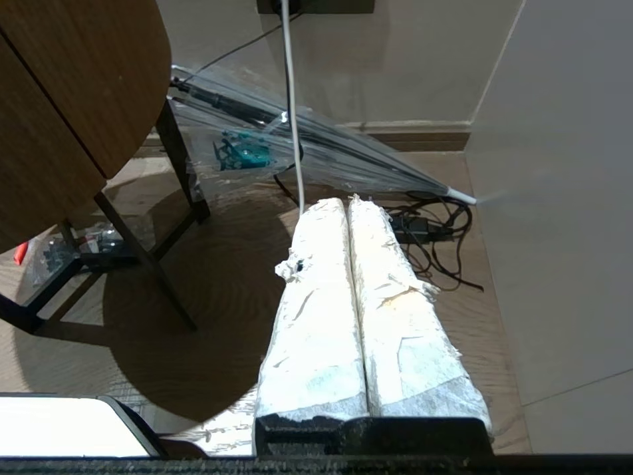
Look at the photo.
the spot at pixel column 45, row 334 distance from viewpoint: 735 millimetres
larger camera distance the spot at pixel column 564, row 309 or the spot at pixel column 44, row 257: The spot at pixel column 44, row 257
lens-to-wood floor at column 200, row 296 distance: 763 millimetres
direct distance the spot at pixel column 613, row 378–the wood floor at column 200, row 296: 607 millimetres
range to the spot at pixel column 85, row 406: 438 millimetres
